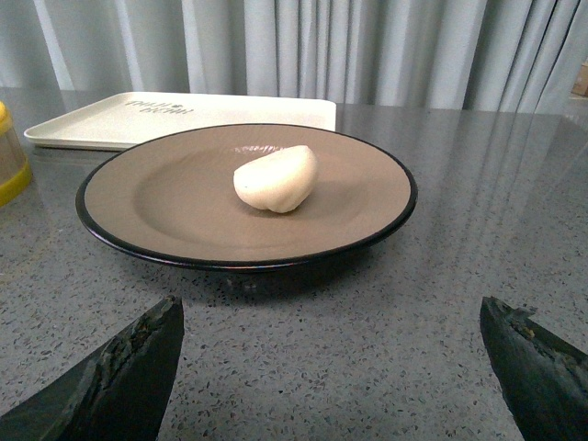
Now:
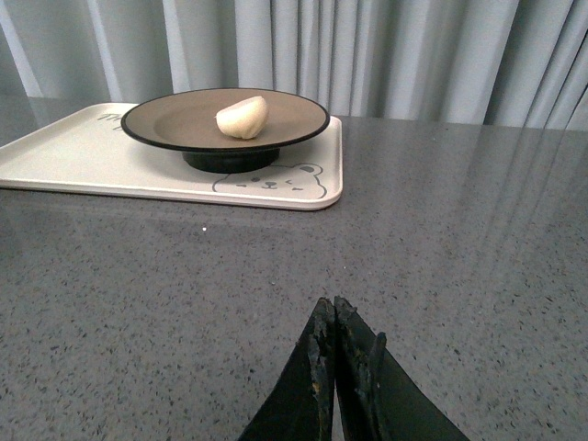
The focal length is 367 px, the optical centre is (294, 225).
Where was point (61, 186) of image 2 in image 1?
[102, 146]
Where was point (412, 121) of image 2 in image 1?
[400, 108]
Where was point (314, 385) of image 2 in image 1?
on the gripper
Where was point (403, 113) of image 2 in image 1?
[392, 98]
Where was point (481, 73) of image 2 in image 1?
[459, 63]
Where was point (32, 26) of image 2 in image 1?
[68, 26]
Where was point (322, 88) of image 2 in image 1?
[320, 79]
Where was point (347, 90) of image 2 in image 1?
[342, 80]
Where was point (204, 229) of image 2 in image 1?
hidden
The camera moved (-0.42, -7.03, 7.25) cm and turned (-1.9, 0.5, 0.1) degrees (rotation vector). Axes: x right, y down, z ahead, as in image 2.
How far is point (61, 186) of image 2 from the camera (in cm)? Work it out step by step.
Match in image 1: (102, 146)
Lens distortion: small
With the camera's turn undone = (102, 146) rotated by (1.9, -0.5, -0.1) degrees = (96, 133)
Parallax in y = 133 - 186 = -53 px
Pixels from centre = 133 - 225 = -92 px
Depth = (focal length × move down - pixels from centre × move ahead) / parallax = (367 × (-7.03) - (-92) × 7.25) / (-53) = (-2580.01 - (-667)) / (-53) = -1913.01 / (-53) = 36.1 cm
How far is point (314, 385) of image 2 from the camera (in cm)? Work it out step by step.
Match in image 1: it moves with the camera, so can't triangulate
Depth ≈ 6.7 cm
